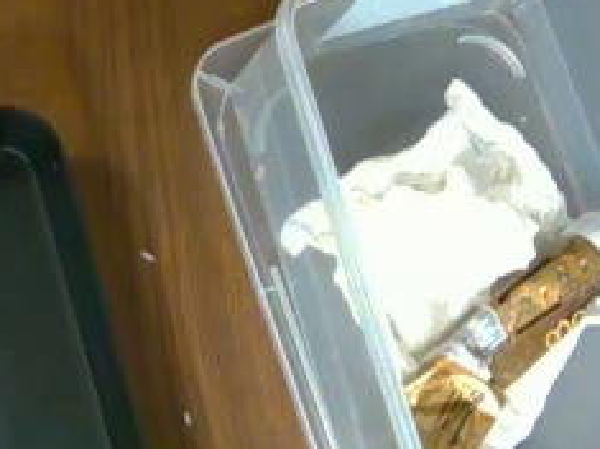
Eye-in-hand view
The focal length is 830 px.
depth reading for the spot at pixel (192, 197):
39.5 cm
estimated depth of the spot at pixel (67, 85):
37.8 cm
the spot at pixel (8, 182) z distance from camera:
36.0 cm
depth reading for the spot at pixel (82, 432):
36.1 cm
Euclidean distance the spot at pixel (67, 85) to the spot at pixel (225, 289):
12.2 cm
